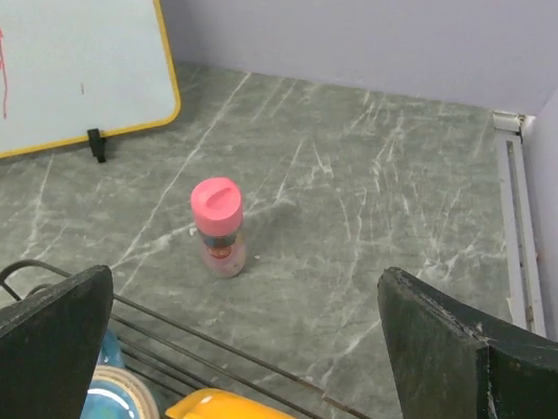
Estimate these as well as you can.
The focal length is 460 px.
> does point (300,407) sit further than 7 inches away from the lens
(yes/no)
Yes
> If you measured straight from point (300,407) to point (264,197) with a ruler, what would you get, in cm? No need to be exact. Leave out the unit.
23
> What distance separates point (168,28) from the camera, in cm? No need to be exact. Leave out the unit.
60
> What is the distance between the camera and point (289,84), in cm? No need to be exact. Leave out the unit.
62
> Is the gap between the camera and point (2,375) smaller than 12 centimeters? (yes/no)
Yes
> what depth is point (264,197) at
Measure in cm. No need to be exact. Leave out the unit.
53
